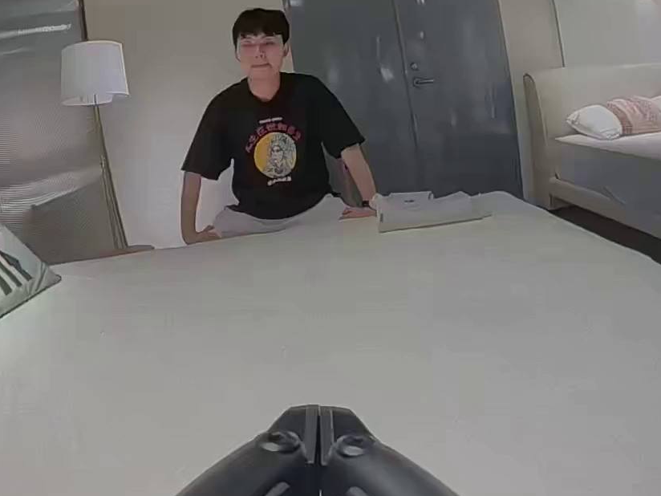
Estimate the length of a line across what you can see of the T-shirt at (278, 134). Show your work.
Actual span ≈ 52.2 cm
Edges: (235, 196), (318, 80)
Span in pixels = √((318 - 235)² + (196 - 80)²) = 143 px
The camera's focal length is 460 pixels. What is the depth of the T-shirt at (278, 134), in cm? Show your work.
Depth = focal length × actual span / span in pixels = 460 × 52.2 / 143 = 167.9 cm
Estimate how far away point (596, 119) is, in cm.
244.5
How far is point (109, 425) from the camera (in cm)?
50.8
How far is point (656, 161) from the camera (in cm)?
169.2
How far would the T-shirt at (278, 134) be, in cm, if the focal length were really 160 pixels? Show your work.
Depth = focal length × actual span / span in pixels = 160 × 52.2 / 143 = 58.4 cm
